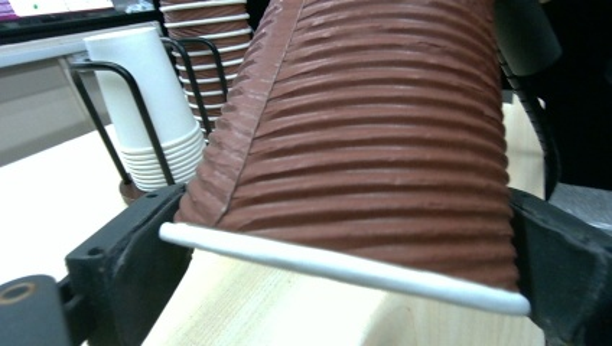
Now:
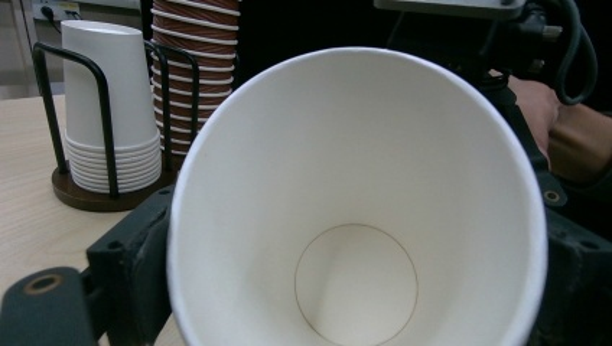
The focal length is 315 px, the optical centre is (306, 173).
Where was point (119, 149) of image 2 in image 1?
[165, 145]
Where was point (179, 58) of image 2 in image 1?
[198, 47]
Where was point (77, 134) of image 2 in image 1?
[127, 142]
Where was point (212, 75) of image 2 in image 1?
[233, 54]
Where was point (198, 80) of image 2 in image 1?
[221, 63]
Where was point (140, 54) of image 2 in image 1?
[160, 49]
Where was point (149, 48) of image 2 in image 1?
[168, 44]
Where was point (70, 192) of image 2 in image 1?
[136, 197]
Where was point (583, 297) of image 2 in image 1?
on the gripper
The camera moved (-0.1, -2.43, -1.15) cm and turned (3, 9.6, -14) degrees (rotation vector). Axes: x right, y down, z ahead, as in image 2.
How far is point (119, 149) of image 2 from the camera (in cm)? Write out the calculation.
Same point in image 1: (165, 145)
Lens distortion: small
Corrected for the turn = (165, 145) rotated by (-3, -9.6, 14) degrees = (108, 117)
Parallax in y = 117 - 149 = -32 px
Pixels from centre = 117 - 173 = -56 px
Depth = (focal length · move down - pixels from centre · move ahead) / parallax = (315 · (-2.43) - (-56) · (-1.15)) / (-32) = (-765.45 - 64.4) / (-32) = -829.85 / (-32) = 25.9 cm
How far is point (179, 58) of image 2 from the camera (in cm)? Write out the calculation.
Same point in image 1: (198, 47)
Lens distortion: small
Corrected for the turn = (198, 47) rotated by (-3, -9.6, 14) degrees = (173, 28)
Parallax in y = 28 - 58 = -30 px
Pixels from centre = 28 - 173 = -145 px
Depth = (focal length · move down - pixels from centre · move ahead) / parallax = (315 · (-2.43) - (-145) · (-1.15)) / (-30) = (-765.45 - 166.75) / (-30) = -932.2 / (-30) = 31.1 cm
